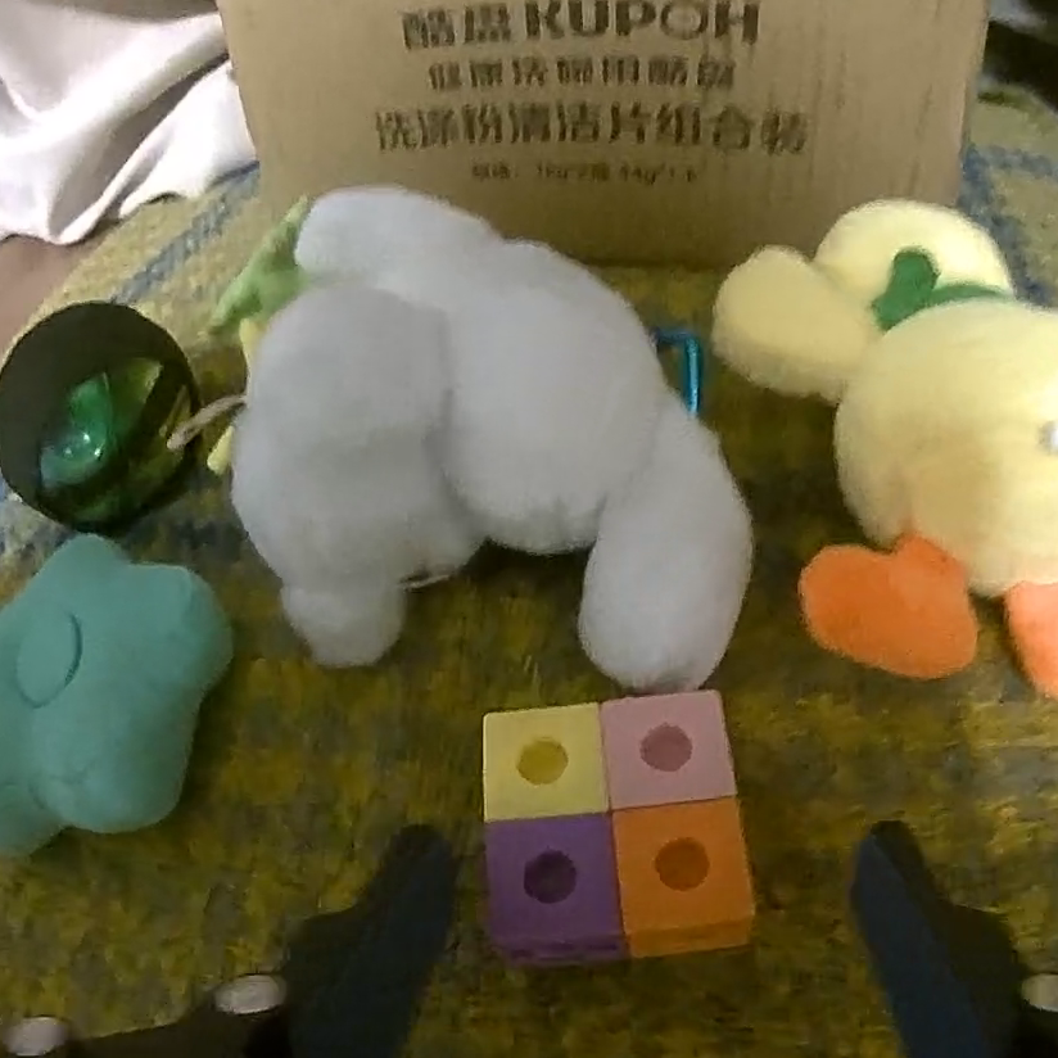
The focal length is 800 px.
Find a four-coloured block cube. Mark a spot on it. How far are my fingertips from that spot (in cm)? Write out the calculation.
Where the fingertips would meet: at (656, 849), depth ≈ 12.9 cm
Four-coloured block cube: at (614, 849), depth ≈ 11.6 cm
Forward = object depth − fingertip depth = 11.6 − 12.9 = -1.3 cm
Right of the fingertips ≈ -0.6 cm
Down from the fingertips ≈ -0.4 cm
Distance = √(forward² + right² + down²) = √((-1.3)² + (-0.6)² + (-0.4)²) = 1.5 cm
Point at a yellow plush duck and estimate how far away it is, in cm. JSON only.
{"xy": [999, 432], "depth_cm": 11.8}
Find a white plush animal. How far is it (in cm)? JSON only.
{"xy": [450, 385], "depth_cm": 13.0}
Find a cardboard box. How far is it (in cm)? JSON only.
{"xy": [656, 37], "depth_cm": 17.3}
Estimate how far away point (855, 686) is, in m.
0.151
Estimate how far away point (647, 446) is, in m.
0.144
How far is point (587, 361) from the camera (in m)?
0.137
